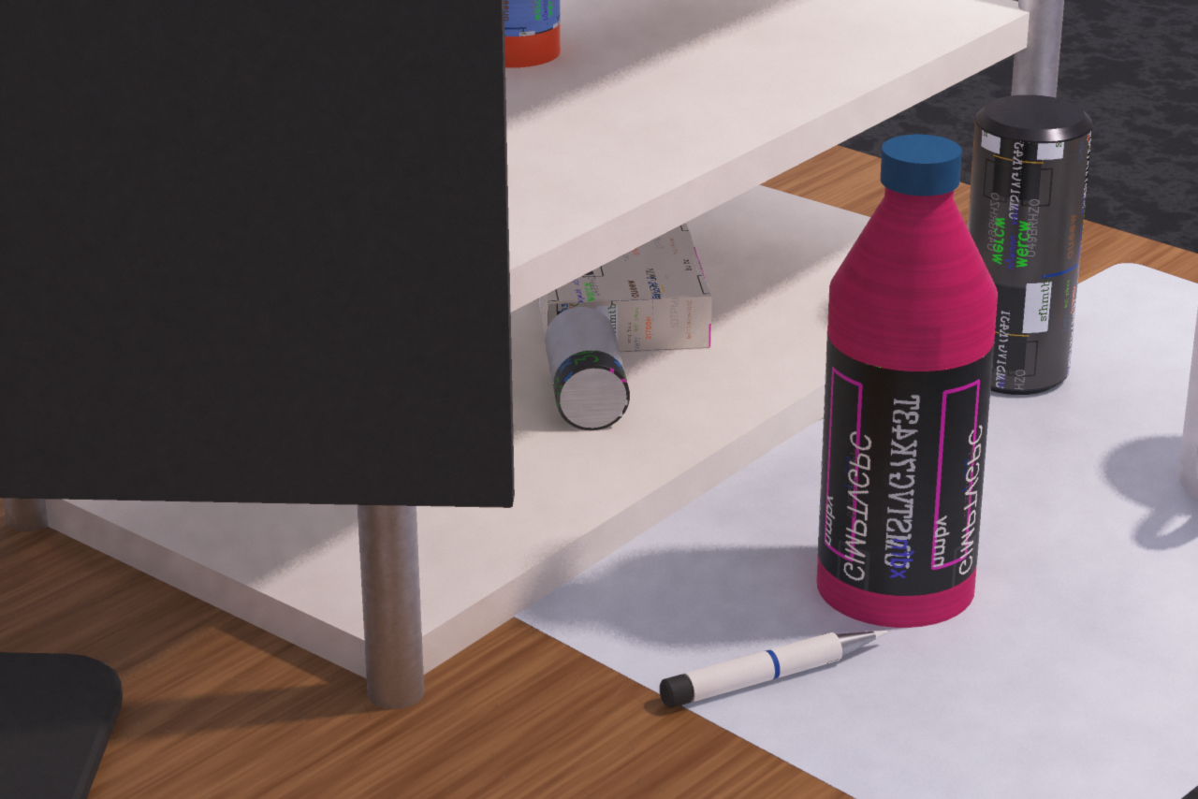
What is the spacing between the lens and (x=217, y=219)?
2.574 ft

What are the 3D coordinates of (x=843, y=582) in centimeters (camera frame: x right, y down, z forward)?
(9.8, 7.4, 100.2)

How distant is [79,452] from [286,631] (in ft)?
0.62

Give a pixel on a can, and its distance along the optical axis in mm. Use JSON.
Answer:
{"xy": [1030, 231], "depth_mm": 1138}

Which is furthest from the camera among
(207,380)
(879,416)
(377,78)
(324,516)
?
(324,516)

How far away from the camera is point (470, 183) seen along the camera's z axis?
2.543ft

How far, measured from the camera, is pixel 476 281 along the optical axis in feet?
2.59

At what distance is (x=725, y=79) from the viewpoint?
1.12 meters

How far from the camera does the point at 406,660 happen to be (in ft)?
3.09

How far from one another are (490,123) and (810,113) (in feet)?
1.14

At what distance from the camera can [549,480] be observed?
1.07 meters

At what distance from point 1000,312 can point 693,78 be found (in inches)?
7.15

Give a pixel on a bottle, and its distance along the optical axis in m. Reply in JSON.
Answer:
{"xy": [907, 400], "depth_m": 0.953}

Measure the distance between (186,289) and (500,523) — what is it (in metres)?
0.27

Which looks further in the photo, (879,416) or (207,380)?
(879,416)

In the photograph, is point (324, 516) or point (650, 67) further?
point (650, 67)

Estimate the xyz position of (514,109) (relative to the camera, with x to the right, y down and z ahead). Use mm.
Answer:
(-37, -127, 1091)

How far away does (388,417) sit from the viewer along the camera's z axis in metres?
0.81

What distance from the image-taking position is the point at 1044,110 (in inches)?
44.89
